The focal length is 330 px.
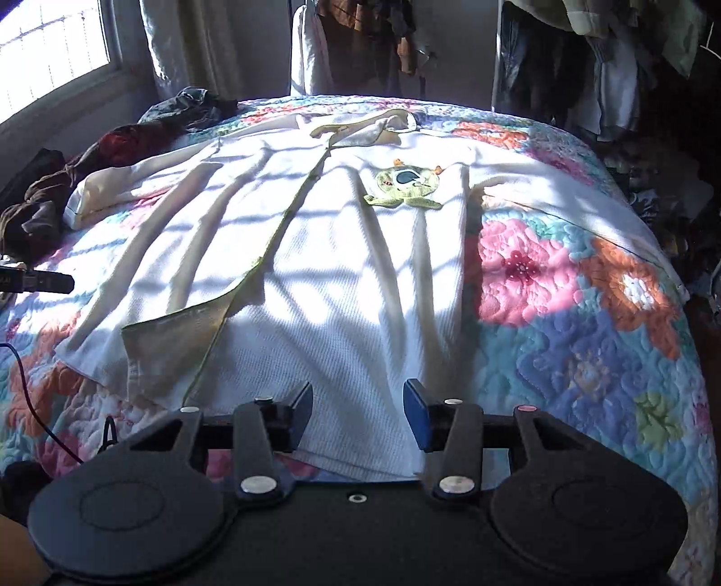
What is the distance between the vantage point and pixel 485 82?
1.001m

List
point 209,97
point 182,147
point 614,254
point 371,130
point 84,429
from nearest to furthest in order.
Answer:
1. point 84,429
2. point 614,254
3. point 371,130
4. point 182,147
5. point 209,97

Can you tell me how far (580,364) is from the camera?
0.860 feet

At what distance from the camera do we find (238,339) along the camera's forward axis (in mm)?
301

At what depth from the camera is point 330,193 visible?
1.486 feet

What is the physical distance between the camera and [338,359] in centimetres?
28.6

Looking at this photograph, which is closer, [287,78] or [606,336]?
[606,336]

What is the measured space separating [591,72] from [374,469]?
136.1 centimetres

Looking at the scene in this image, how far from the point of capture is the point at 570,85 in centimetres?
80.4

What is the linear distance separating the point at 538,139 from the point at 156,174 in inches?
34.83

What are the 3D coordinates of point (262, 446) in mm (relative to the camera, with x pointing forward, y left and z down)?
(70, 22, 31)

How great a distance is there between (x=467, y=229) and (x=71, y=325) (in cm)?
54.9

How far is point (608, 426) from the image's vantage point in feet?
0.711

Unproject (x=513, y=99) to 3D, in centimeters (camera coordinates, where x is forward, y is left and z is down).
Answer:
(90.3, -54.6, -73.7)

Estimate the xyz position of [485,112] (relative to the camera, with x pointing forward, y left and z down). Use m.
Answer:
(0.765, -0.359, -0.552)

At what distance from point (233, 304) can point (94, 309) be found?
0.211 metres

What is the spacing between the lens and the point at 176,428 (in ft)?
0.260

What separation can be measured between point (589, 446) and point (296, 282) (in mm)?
314

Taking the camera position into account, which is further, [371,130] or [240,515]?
[371,130]

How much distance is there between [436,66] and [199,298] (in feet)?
3.991

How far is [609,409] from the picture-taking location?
0.227 metres

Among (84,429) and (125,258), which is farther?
(125,258)

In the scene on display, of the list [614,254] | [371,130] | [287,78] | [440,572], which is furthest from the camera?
[287,78]
